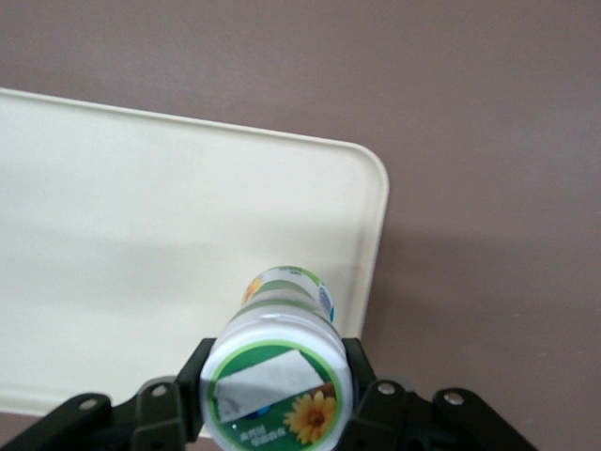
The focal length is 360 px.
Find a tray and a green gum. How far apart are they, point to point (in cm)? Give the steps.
Tray: at (114, 226), depth ≈ 29.5 cm
Green gum: at (281, 376), depth ≈ 12.3 cm
Difference in the image plane ≈ 15.7 cm
Depth difference = 29.5 − 12.3 = 17.2 cm
Straight-line distance = √(difference in the image plane² + depth difference²) = √(15.7² + 17.2²) = 23.3 cm
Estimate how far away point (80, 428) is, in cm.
9.1
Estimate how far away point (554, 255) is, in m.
0.304
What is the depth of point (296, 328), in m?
0.123
